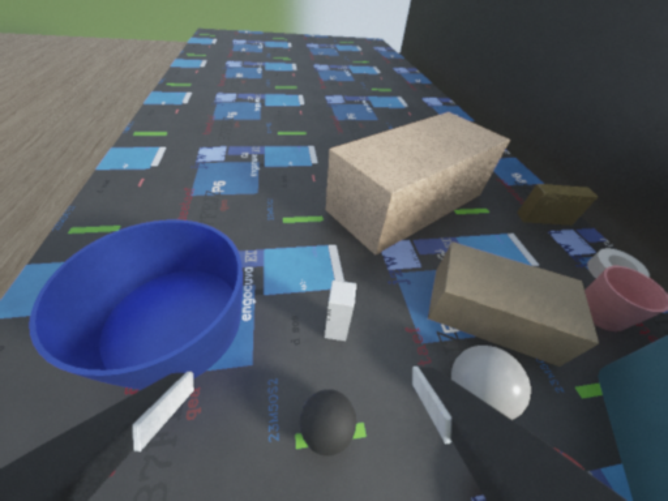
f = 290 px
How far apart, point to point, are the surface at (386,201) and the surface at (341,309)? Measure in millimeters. 130 mm
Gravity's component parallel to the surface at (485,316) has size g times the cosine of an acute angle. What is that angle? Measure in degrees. 0°
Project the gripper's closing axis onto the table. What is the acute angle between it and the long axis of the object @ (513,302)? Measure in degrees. 23°
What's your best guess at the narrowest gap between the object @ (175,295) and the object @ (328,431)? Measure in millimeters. 84 mm
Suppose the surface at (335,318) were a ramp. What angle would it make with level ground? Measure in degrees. 90°
